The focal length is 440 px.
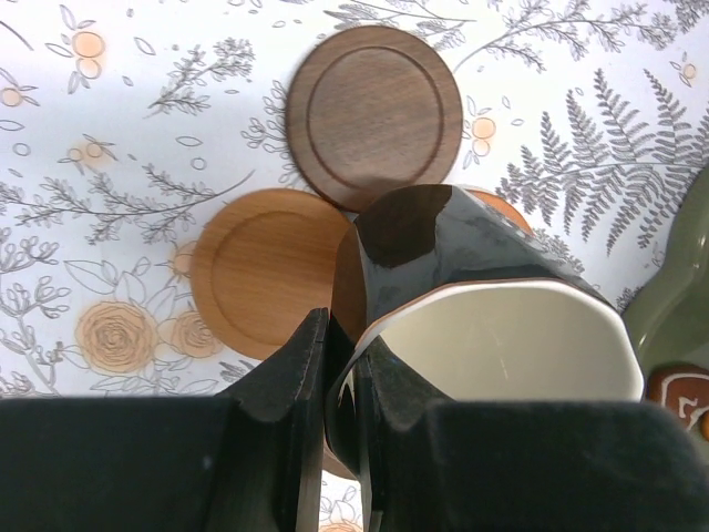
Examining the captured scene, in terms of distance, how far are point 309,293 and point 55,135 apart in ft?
0.461

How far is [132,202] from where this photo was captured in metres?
0.210

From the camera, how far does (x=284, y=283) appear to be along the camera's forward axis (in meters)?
0.223

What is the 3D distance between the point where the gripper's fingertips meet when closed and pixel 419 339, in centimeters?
2.8

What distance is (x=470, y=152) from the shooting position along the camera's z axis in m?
0.230

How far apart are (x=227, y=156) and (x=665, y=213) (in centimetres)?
25.2

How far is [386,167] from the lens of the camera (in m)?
0.223

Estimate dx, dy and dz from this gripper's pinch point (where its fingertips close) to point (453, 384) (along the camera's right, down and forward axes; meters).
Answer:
(0.040, 0.022, 0.004)

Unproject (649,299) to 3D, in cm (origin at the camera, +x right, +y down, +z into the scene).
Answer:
(17.9, 1.8, 25.3)

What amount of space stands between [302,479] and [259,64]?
0.193 metres

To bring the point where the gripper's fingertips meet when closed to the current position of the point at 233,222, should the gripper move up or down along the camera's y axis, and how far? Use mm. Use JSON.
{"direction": "up", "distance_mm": 41}

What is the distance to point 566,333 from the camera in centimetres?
12.3

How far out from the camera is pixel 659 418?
0.033 metres

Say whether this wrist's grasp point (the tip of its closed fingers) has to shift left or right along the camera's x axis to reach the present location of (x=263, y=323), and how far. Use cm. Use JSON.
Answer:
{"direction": "left", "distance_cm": 4.2}

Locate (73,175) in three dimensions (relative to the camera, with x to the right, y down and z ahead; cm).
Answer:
(-12.9, -4.5, 20.4)

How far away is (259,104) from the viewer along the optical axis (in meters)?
0.210

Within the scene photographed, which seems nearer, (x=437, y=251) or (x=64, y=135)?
(x=437, y=251)

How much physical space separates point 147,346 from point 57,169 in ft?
0.315

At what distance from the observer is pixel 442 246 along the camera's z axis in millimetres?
124

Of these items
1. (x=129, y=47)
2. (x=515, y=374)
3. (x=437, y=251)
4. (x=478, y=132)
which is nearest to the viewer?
(x=437, y=251)

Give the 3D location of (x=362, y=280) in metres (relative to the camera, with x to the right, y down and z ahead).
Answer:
(0.005, 0.003, 0.131)

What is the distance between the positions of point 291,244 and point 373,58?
100 millimetres

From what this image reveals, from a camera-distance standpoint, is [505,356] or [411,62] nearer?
[505,356]

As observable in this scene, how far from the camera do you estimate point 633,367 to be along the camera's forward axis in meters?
0.109

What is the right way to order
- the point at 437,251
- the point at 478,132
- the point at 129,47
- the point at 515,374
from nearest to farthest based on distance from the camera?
the point at 437,251 < the point at 515,374 < the point at 129,47 < the point at 478,132

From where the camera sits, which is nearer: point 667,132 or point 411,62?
point 411,62

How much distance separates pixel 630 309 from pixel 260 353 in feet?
0.718
